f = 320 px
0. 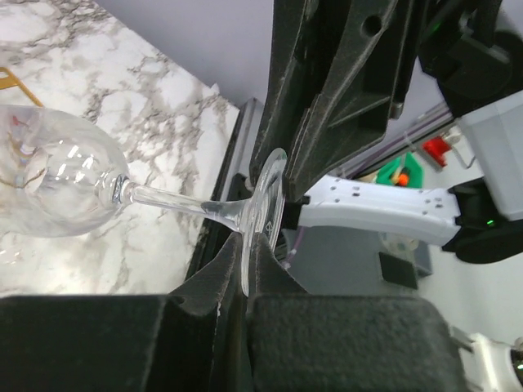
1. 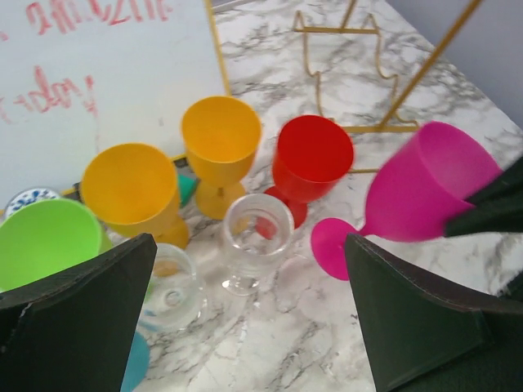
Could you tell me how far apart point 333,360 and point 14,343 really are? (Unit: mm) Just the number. 403
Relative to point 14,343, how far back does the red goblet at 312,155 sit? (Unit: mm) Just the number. 322
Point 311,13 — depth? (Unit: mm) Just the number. 688
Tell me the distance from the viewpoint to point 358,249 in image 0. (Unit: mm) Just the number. 709
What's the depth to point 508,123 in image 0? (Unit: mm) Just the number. 267
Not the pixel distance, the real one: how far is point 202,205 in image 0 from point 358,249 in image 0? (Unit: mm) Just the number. 614
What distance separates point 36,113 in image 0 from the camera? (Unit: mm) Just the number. 157
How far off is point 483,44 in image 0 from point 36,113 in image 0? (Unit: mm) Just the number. 276
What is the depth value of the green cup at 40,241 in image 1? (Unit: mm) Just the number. 293
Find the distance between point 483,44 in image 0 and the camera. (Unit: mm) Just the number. 216
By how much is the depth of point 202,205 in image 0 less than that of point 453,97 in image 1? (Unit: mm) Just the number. 482
